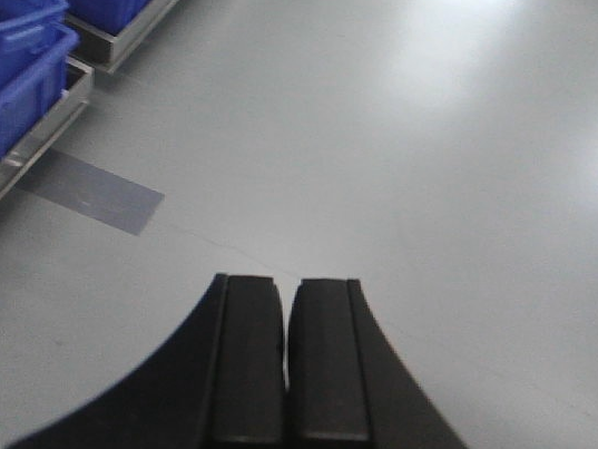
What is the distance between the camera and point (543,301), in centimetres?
roughly 136 centimetres
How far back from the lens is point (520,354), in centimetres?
roughly 126 centimetres
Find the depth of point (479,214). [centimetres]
roughly 147 centimetres
